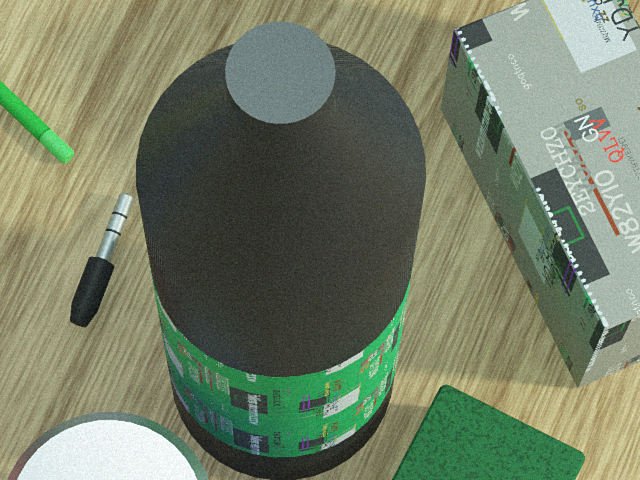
**Checking: how far is the spot at pixel (62,103) from my camera right now? (Unit: meters) Tell me briefly.**
Estimated at 0.988 m.

**What distance is the plug at (99,266) from the camera at? (Unit: meters) Tell me briefly.**
Its depth is about 0.955 m.

**how far away is the bottle at (281,247) from the camera in this shot
(Unit: meters) Tell me briefly.**
0.702 m or so.

**For this image, determine the depth of the spot at pixel (503,176). (Unit: meters) Tell me briefly.**
The camera is 0.929 m from the spot at pixel (503,176).

**At what distance from the camera does the spot at pixel (71,406) appear? (Unit: meters) Tell me briefly.**
Estimated at 0.949 m.

**What's the camera's distance to the spot at pixel (334,415)? (Unit: meters) Tell me briefly.**
The depth is 0.859 m.

**How far is the spot at pixel (432,285) from me, looking through this camera? (Unit: meters) Tell me briefly.**
Roughly 0.966 m from the viewpoint.

